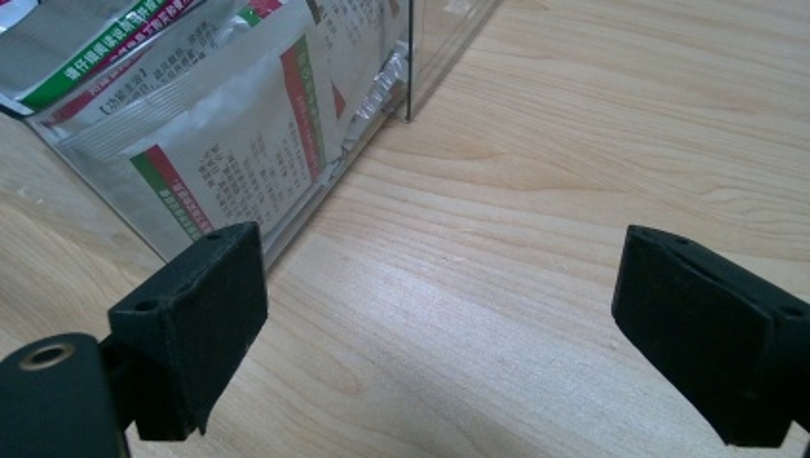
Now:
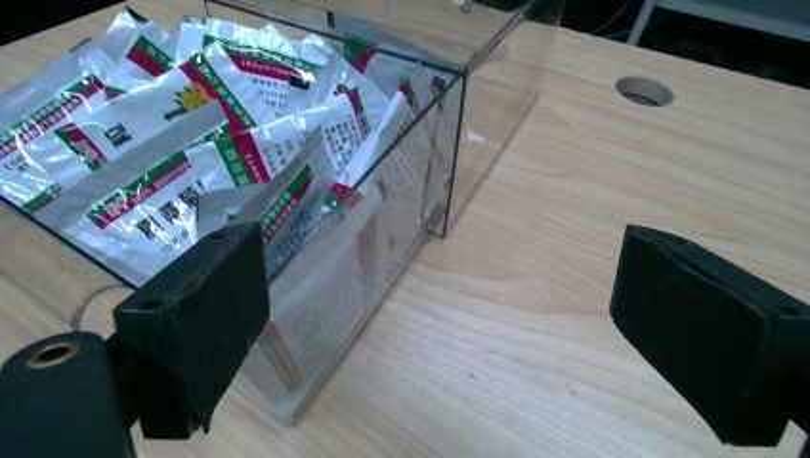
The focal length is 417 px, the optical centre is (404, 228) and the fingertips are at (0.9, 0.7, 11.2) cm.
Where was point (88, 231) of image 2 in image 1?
out of view
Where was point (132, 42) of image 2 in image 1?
out of view
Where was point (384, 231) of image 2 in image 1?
[325, 76]
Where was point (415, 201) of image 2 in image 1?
[367, 52]
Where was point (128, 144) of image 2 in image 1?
out of view
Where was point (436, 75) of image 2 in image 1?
out of view
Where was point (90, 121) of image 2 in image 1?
out of view
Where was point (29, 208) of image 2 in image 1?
out of view
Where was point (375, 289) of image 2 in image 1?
[324, 163]
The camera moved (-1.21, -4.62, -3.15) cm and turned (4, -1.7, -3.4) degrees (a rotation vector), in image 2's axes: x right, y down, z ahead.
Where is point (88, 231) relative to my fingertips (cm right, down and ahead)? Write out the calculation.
In image 1: out of view, so can't triangulate
Estimated depth: about 13.8 cm
Right of the camera = (x - centre x) * depth / focal length = (88 - 404) * 13.8 / 417 = -10.5 cm
Down from the camera = (y - centre y) * depth / focal length = (231 - 228) * 13.8 / 417 = 0.1 cm
From the fingertips = (right, down, depth) - fingertips = (-10.5, 0.1, 13.8) - (0.9, 0.7, 11.2) = (-11.4, -0.6, 2.6) cm
Between the fingers? no
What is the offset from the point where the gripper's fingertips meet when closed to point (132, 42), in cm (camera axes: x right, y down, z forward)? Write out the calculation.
In image 1: out of view, so can't triangulate
Estimated depth: about 19.0 cm
Right of the camera: about -12.5 cm
Down from the camera: about -8.6 cm
From the fingertips = (right, down, depth) - fingertips = (-12.5, -8.6, 19.0) - (0.9, 0.7, 11.2) = (-13.4, -9.3, 7.8) cm
Between the fingers? no
